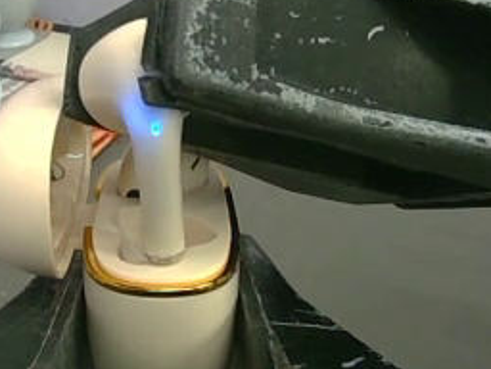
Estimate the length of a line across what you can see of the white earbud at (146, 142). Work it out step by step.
Physical size ≈ 2.8 cm
Edges: (103, 37), (183, 231)
Size in pixels = √((183 - 103)² + (231 - 37)²) = 210 px
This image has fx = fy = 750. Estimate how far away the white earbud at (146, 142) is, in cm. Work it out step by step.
Distance = focal length · physical size / size in pixels = 750 · 2.8 / 210 = 10.0 cm
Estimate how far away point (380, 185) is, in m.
0.134
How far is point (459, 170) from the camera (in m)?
0.110
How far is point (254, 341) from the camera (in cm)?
9.9
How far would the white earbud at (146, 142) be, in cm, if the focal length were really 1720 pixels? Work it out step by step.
Distance = focal length · physical size / size in pixels = 1720 · 2.8 / 210 = 22.9 cm
